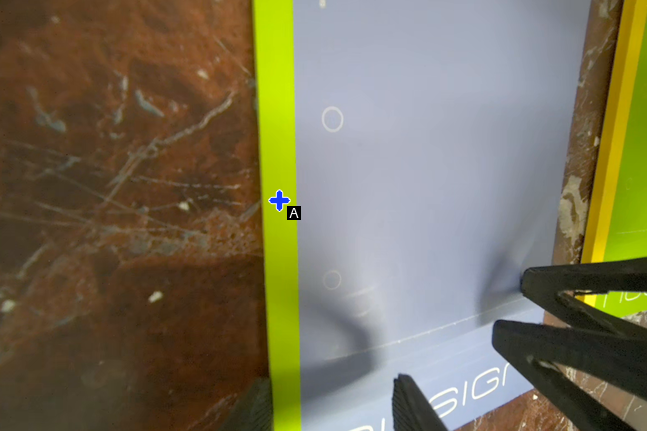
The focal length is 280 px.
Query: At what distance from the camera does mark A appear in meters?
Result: 0.086 m
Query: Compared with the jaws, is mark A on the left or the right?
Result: left
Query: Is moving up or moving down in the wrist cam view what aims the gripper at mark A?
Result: up
